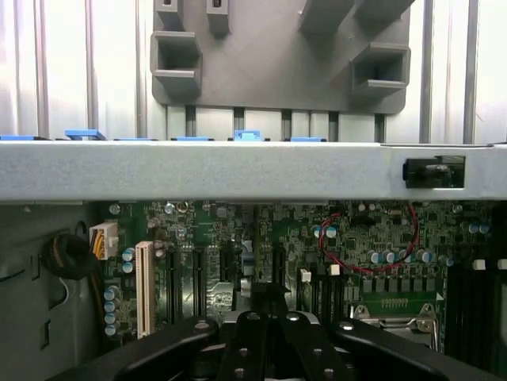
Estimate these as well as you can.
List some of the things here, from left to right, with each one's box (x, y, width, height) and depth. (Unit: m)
- silver metal bar: [0, 141, 507, 61]; 0.087 m
- black cable bundle: [41, 233, 57, 47]; 0.181 m
- white power connector: [90, 222, 29, 38]; 0.219 m
- green circuit board: [101, 201, 390, 147]; 0.247 m
- white expansion slot: [135, 241, 20, 97]; 0.228 m
- gray plastic tray: [151, 0, 263, 114]; 0.254 m
- black memory slot: [166, 247, 16, 77]; 0.242 m
- black memory slot: [193, 247, 13, 69]; 0.239 m
- black memory slot: [219, 241, 22, 47]; 0.243 m
- blue plastic clip: [234, 130, 28, 11]; 0.130 m
- black memory slot: [272, 242, 14, 45]; 0.240 m
- red cable: [318, 204, 101, 70]; 0.243 m
- silver metal bar: [419, 0, 15, 144]; 0.267 m
- silver metal bar: [463, 0, 16, 144]; 0.267 m

